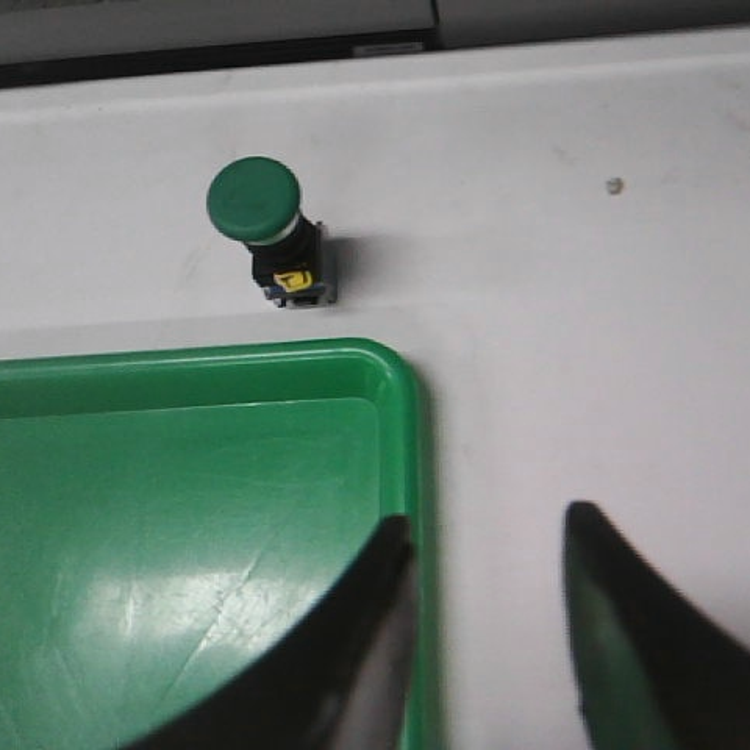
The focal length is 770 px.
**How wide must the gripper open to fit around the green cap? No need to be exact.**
4 cm

